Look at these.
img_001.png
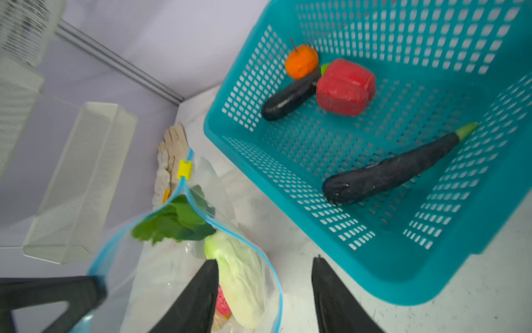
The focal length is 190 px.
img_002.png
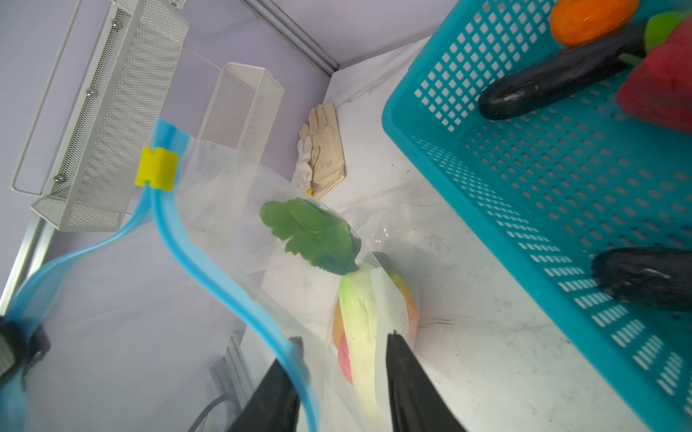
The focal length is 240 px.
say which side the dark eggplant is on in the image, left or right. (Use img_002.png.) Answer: right
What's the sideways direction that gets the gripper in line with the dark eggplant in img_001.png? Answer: right
